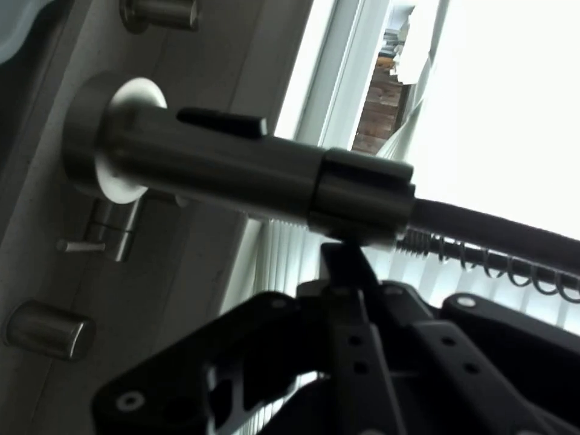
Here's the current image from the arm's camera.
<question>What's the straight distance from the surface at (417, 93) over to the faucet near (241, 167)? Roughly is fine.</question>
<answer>about 39cm</answer>
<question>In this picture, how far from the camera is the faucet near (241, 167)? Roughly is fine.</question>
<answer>about 15cm</answer>
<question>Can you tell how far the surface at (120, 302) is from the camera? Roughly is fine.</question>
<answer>about 46cm</answer>
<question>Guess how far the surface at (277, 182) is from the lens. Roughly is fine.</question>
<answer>about 15cm</answer>
